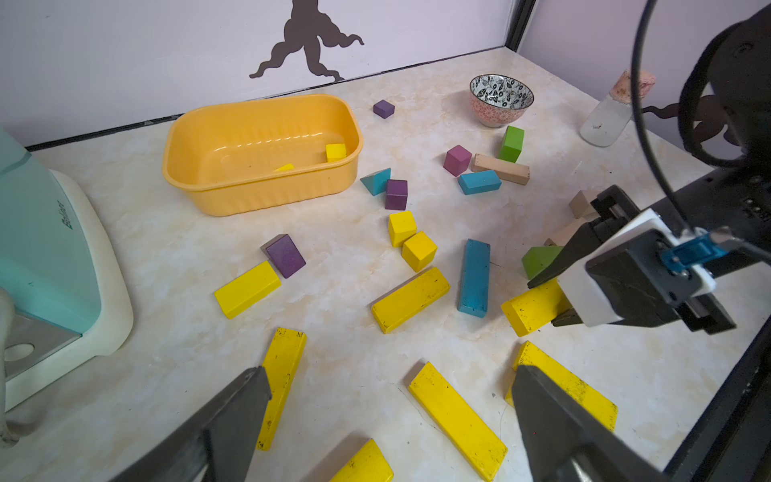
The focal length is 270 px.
**Is it more than 30 centimetres in a straight line from the gripper's fingertips to the yellow cube at (x=419, y=250)?**
No.

**Which lateral direction in the image, right or left, should the yellow building block at (x=427, y=288) be shifted to align with the gripper?**
Left.

